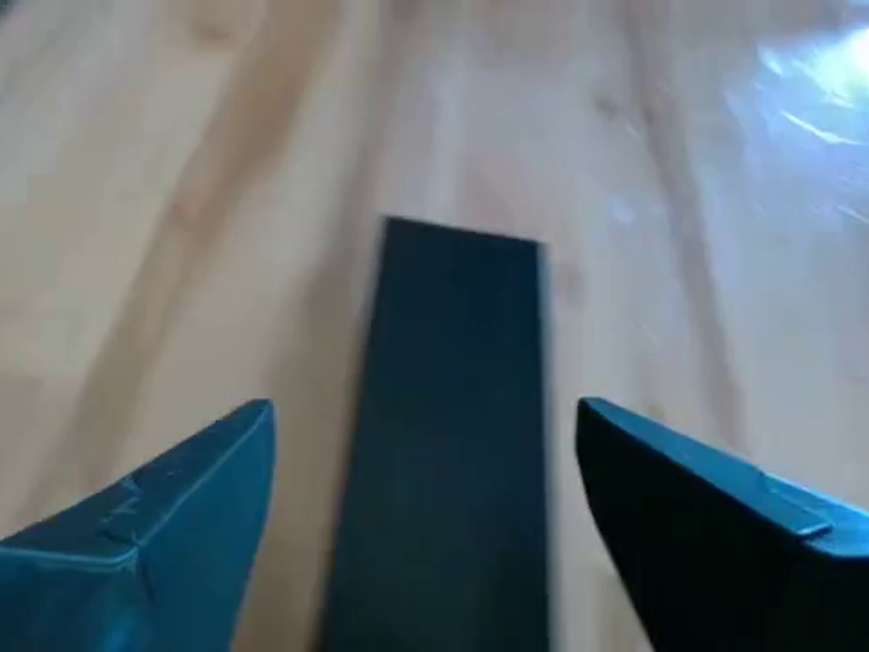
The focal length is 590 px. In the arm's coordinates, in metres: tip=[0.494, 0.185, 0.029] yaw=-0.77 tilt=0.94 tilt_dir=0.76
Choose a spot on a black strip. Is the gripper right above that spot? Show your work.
Black strip: pixel (437, 589)
Going straight down, the gripper lands at: (411, 491)
Gap right in the image: about 0.005 m
Gap up in the image: about -0.021 m
Image right, in the arm's axes = (cos(yaw), sin(yaw)) = (cos(-0.77), sin(-0.77)) = (0.718, -0.696)
Image up, in the arm's axes = (-sin(yaw), cos(yaw)) = (0.696, 0.718)
Move = gap right * image right + gap up * image up = 0.005 * (0.718, -0.696) + (-0.021) * (0.696, 0.718) = (-0.011, -0.019) m
New position = tip + move = (0.494, 0.185) + (-0.011, -0.019) = (0.483, 0.166) m
Length of the move = sqrt((-0.011)^2 + (-0.019)^2) = 0.022 m
Lined up (within 0.02 m)? 0.022 >= 0.02, so no
